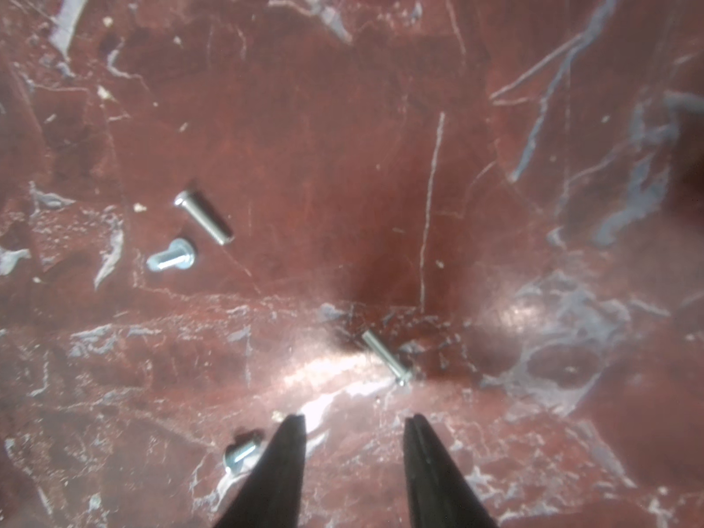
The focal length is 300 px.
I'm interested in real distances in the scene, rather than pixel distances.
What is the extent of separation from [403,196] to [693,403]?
11.1cm

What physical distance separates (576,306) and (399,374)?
6.3 centimetres

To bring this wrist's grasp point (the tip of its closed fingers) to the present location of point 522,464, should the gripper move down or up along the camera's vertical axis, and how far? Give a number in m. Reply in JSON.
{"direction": "down", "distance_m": 0.022}

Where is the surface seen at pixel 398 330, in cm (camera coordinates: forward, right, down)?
(11.0, 1.7, 2.3)

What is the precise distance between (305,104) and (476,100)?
5.3 centimetres

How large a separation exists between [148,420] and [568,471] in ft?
0.618

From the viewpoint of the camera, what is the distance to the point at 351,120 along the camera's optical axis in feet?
0.311

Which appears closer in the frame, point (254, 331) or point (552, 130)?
point (552, 130)

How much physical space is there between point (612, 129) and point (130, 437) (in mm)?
237

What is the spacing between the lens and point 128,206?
0.122 metres

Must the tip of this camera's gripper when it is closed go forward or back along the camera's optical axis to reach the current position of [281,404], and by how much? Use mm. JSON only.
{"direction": "forward", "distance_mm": 35}

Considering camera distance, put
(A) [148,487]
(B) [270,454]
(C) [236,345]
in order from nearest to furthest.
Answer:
(B) [270,454]
(C) [236,345]
(A) [148,487]

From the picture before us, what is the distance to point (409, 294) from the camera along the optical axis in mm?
106

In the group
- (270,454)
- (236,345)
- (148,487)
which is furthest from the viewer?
(148,487)

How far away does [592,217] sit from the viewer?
0.087 meters

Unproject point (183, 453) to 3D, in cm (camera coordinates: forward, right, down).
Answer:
(15.4, -8.6, 9.1)

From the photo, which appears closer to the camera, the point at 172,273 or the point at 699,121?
the point at 699,121

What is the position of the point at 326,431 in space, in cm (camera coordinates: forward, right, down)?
(13.0, -1.1, 6.8)

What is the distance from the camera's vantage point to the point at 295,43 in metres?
0.092

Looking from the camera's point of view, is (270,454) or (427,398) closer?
(270,454)

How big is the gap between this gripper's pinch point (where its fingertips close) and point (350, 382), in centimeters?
2.5

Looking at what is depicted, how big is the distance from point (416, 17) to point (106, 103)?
0.376 ft

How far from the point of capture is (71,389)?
6.29 inches

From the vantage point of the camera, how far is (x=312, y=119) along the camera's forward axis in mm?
97

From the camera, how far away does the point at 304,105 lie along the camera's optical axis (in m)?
0.097

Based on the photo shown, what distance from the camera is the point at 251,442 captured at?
0.141 metres

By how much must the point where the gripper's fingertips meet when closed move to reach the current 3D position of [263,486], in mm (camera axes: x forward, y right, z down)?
(-30, -21, -4)
